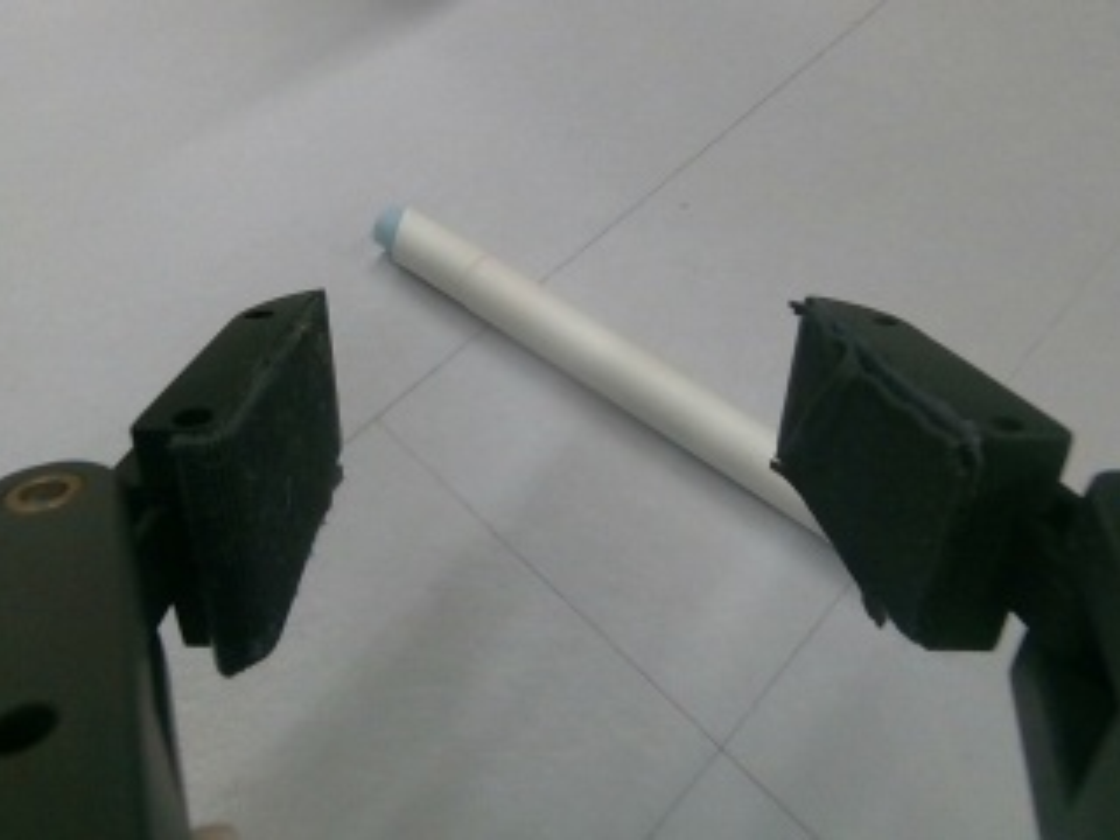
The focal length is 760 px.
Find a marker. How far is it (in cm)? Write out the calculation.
Position in the image: (593, 358)
Opposite edges: (596, 390), (628, 340)
Apparent size = √((628 − 596)² + (390 − 340)²) = 59 px
Real size ≈ 1.2 cm
Depth = focal length × real size / apparent size = 760 × 1.2 / 59 = 15.5 cm
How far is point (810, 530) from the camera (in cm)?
15.0
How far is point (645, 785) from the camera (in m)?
0.128
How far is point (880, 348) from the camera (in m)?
0.088
